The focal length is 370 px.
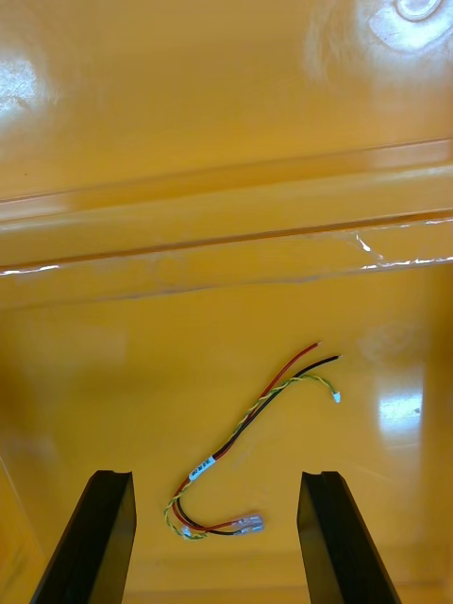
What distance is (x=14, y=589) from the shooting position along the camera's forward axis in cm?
25.5

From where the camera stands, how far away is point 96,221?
12.2 centimetres

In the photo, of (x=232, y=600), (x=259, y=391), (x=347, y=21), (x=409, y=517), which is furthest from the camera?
(x=232, y=600)

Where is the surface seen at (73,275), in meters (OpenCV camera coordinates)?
(-0.050, -0.009, 0.129)

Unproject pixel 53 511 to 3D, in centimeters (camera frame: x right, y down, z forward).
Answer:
(-11.8, 15.0, 26.3)

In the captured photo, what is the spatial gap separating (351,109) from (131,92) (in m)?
0.098

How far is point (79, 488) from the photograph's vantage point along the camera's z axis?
0.832ft

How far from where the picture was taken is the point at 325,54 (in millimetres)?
157

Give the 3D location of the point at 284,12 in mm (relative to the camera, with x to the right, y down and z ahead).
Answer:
(27, -119, 152)

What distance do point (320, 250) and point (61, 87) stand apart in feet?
0.450

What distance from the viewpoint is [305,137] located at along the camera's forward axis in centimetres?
16.9

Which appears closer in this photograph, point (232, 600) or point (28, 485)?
point (28, 485)

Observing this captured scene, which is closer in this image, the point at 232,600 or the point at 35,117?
the point at 35,117

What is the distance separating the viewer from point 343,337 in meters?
0.205

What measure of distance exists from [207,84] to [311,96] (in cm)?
4.6

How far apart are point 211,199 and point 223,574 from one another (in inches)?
11.42

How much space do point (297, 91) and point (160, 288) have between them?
109mm

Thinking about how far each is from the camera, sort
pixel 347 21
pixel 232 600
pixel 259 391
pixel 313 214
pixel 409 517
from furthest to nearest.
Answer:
pixel 232 600 > pixel 409 517 > pixel 259 391 > pixel 347 21 > pixel 313 214

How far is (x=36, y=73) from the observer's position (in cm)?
16.3

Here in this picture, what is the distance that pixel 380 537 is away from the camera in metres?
0.261

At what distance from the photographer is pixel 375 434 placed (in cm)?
22.8

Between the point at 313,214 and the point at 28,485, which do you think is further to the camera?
the point at 28,485

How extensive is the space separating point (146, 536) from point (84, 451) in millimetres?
86
